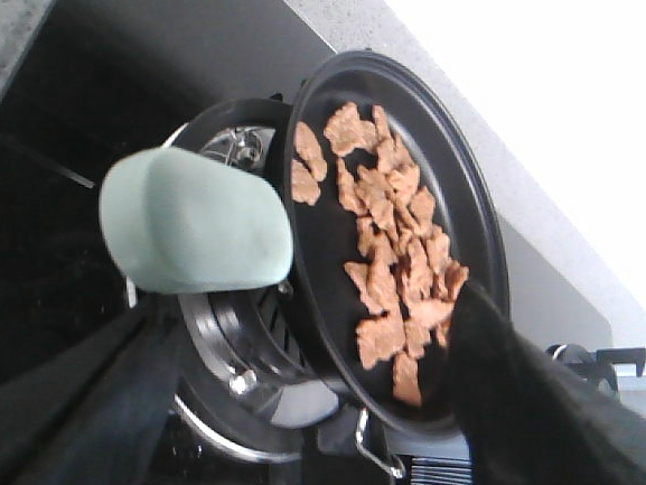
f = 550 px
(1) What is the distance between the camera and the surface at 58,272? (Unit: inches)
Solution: 8.0 inches.
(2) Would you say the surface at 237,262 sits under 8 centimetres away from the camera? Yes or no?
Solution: No.
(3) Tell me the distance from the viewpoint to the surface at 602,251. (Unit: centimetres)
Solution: 77.7 centimetres.
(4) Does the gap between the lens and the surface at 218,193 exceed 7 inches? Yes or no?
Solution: No.
